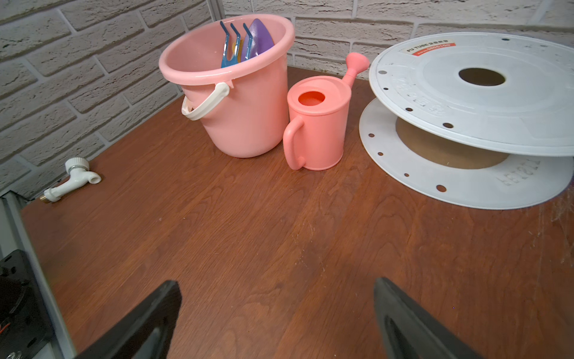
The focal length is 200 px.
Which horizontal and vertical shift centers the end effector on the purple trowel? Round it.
3 centimetres to the left, then 12 centimetres up.

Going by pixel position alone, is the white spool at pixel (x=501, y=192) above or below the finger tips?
Above.

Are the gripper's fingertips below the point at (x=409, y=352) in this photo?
No.

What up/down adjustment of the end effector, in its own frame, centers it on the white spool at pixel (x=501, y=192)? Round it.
6 centimetres down.

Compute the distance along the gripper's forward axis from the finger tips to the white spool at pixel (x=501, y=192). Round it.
19 centimetres.

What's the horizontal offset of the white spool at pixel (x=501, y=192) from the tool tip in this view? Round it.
32 centimetres to the right.

